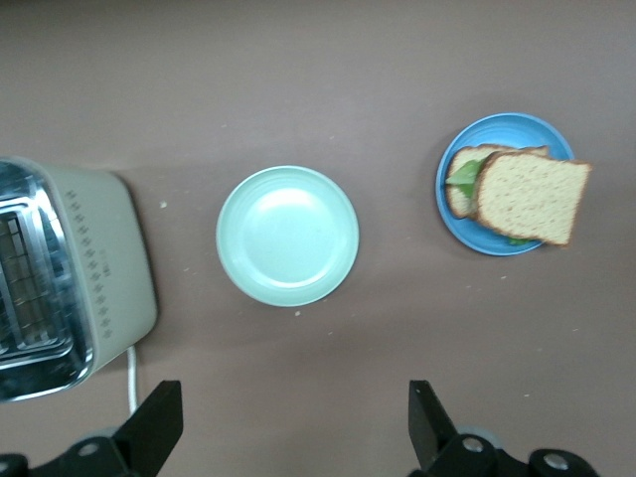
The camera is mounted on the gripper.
Does the TCP fall short of the toaster after 10 centimeters along its heading?
=> yes
Which way should I jog the tool to line it up with the toaster, left or right? Answer in a sentence.
=> I'm going with left.
